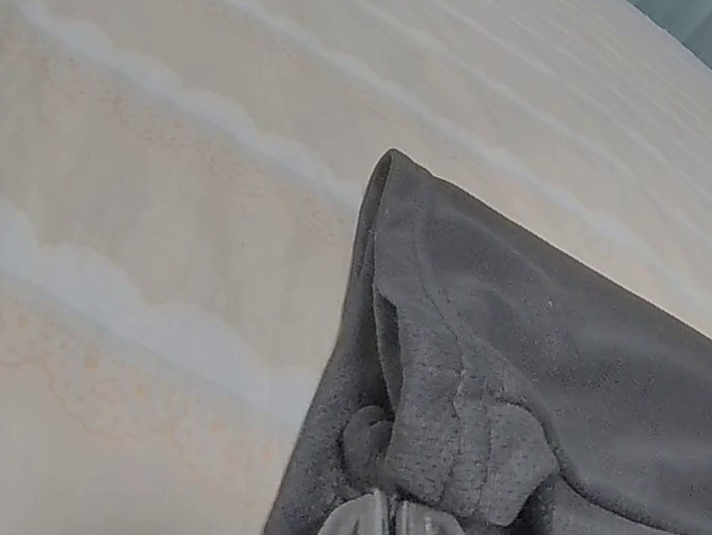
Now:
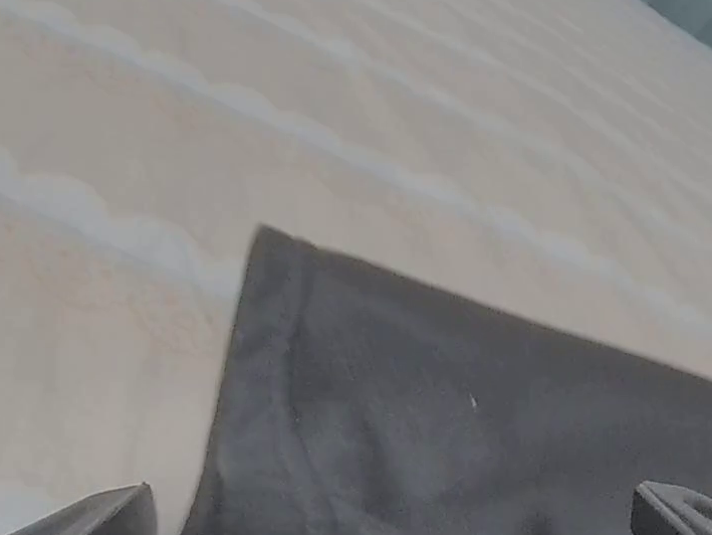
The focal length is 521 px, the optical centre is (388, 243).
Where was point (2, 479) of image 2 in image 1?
[181, 304]
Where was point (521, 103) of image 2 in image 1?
[572, 107]
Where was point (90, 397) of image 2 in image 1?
[253, 256]
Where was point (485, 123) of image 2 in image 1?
[543, 118]
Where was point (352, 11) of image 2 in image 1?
[432, 11]
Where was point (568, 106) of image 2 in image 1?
[611, 117]
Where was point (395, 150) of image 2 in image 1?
[473, 125]
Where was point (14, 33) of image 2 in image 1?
out of view
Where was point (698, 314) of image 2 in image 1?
out of view
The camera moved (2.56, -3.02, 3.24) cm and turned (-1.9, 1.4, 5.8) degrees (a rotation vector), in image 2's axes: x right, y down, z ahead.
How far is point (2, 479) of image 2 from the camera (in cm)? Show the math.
Same point in image 1: (181, 304)
Lens distortion: too large to triangulate
Estimated depth ≈ 8.1 cm
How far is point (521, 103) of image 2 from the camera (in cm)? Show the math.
Same point in image 1: (572, 107)
Lens distortion: too large to triangulate
Estimated depth ≈ 30.0 cm
